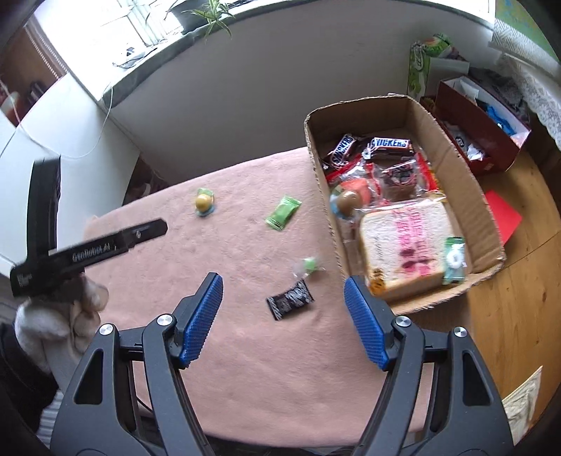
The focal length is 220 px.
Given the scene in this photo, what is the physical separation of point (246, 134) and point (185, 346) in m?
0.84

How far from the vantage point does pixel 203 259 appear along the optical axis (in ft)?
0.95

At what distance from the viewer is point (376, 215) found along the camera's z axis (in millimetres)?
199

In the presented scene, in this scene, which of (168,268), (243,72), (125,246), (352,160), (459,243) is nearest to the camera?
(125,246)

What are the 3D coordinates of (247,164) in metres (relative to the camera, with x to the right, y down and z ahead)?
(-0.057, -0.093, 0.343)

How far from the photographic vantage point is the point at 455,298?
0.17 m

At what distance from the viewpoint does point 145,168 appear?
0.84 metres

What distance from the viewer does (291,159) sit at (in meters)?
0.32

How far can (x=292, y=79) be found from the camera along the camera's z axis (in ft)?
1.98

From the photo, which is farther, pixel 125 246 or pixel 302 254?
pixel 302 254

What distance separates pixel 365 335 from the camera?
81mm

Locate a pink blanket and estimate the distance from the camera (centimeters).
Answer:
(245,333), 23.0 centimeters

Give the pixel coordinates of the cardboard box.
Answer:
(470,196)

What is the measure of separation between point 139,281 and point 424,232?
16.43 inches

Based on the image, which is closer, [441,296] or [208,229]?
[441,296]

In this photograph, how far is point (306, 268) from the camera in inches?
9.37

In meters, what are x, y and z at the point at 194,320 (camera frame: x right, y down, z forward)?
(-0.036, 0.041, 0.077)

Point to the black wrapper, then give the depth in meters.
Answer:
[290,303], 0.226 meters

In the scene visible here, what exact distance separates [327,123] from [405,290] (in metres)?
0.24

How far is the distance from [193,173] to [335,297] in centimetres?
93.4
